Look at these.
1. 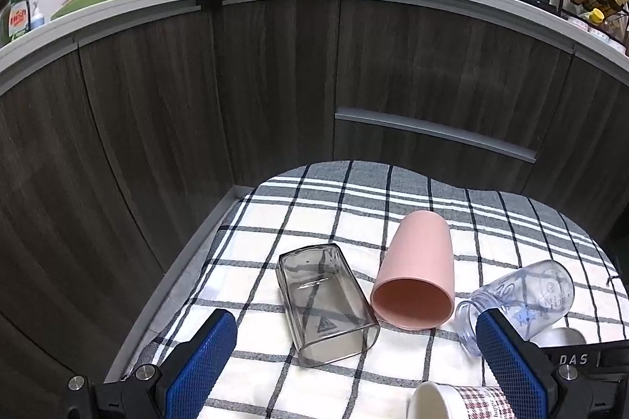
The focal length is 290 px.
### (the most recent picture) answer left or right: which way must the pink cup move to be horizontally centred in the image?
Left.

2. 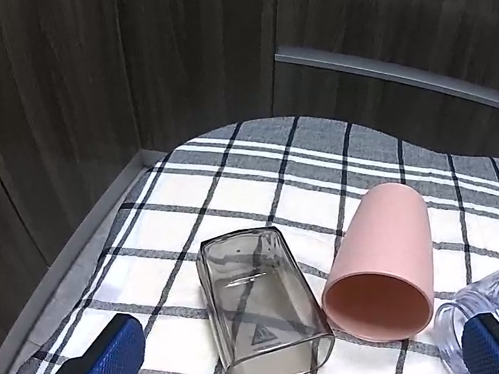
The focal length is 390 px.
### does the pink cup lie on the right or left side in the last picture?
Right.

